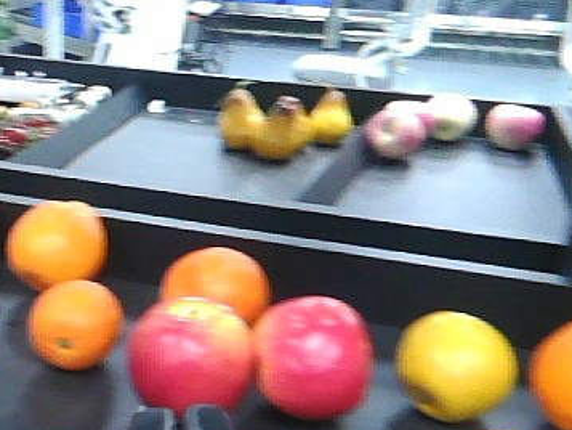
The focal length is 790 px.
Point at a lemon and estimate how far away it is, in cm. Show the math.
Position in the image: (457, 366)
Edge pixels: (428, 315), (484, 413)
Size in pixels = √((484 - 428)² + (413 - 315)²) = 113 px
Actual size ≈ 8.3 cm
Depth = focal length × actual size / size in pixels = 790 × 8.3 / 113 = 58.0 cm
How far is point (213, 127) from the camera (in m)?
1.45
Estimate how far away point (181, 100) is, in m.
1.57
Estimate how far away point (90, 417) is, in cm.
60.2
